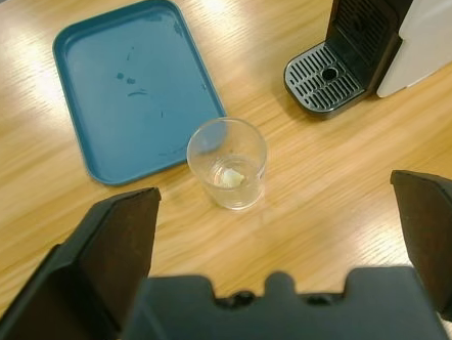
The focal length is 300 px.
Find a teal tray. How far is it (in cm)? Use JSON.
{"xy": [133, 80], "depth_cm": 38.5}
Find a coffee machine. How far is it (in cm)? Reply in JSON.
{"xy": [439, 7], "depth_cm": 26.0}
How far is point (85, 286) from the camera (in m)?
0.076
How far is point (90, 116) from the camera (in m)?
0.372
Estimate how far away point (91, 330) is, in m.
0.083
